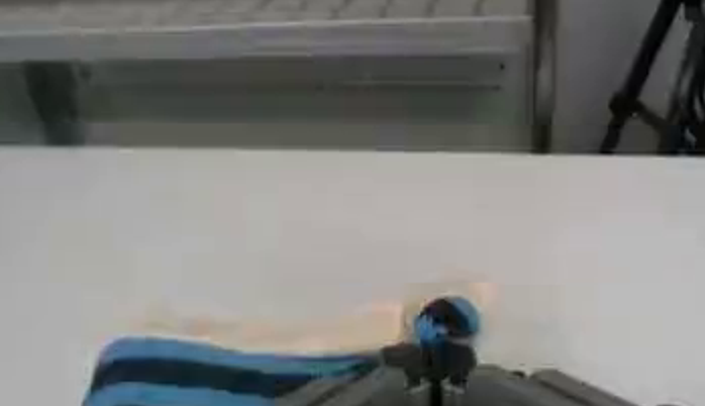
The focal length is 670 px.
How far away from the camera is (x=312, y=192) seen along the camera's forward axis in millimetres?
328

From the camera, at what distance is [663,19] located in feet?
3.096

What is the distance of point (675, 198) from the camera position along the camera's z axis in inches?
11.20

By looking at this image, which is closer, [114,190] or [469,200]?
[469,200]

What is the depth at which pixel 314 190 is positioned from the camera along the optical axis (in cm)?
33.0

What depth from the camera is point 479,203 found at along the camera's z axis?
0.301 m

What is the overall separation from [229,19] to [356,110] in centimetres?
38.5

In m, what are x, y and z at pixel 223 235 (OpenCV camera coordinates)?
(-0.057, 0.014, 0.304)

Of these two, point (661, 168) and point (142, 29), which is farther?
point (142, 29)

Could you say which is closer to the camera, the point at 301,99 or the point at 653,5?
the point at 653,5

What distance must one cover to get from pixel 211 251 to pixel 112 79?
1118 millimetres

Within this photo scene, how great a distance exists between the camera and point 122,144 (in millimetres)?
1395

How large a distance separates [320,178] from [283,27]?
50.0cm

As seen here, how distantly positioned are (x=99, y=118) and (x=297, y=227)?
46.20 inches

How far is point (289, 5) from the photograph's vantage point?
2.941 feet

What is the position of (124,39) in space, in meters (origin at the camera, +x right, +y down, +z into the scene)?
(-0.281, -0.203, 0.861)

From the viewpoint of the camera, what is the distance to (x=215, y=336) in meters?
0.246
